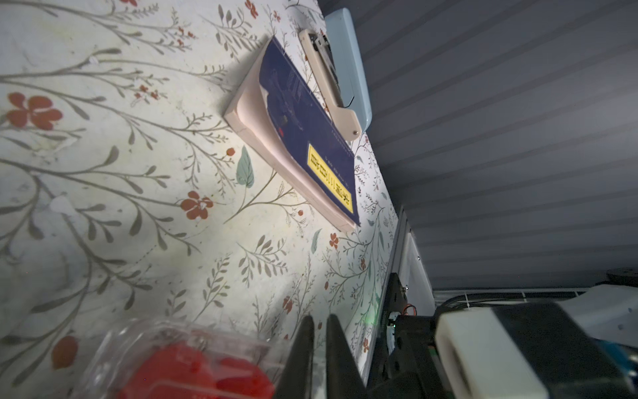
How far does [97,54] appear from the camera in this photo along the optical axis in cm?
11.7

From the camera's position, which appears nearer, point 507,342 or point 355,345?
point 507,342

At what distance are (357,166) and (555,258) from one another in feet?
1.624

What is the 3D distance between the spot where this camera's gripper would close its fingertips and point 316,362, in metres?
0.148

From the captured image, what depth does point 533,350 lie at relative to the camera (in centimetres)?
7.1

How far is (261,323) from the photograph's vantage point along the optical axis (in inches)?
6.44

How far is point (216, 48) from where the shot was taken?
7.19 inches

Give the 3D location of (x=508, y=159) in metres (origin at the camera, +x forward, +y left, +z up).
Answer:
(0.436, -0.372, 0.073)

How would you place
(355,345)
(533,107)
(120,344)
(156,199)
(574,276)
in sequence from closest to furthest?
(120,344)
(156,199)
(355,345)
(533,107)
(574,276)

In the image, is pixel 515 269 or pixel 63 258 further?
pixel 515 269

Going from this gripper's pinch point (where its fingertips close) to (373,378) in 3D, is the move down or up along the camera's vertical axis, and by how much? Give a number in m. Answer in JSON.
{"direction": "down", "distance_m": 0.152}

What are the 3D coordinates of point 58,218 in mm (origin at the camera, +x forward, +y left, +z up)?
(94, 110, -7)

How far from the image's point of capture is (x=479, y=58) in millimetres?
388

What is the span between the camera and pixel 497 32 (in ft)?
1.201

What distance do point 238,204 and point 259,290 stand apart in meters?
0.062

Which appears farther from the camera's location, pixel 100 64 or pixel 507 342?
pixel 100 64

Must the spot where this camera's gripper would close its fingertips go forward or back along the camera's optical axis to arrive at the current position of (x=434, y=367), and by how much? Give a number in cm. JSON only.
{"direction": "forward", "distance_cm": 4.4}

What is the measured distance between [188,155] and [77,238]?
6.7 centimetres

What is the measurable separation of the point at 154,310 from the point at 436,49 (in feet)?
1.708

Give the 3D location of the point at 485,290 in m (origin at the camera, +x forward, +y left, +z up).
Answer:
(0.586, -0.440, -0.223)

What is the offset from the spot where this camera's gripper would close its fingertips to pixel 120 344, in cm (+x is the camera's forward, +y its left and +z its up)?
(0.6, 9.0, -1.1)

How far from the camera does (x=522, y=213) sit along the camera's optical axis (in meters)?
0.472

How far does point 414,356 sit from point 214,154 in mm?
185

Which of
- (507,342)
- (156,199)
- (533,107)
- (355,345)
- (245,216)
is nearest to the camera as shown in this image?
(507,342)

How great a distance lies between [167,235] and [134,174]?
0.114 feet

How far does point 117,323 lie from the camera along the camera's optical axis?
0.102 metres

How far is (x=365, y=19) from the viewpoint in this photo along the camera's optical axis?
1.418ft
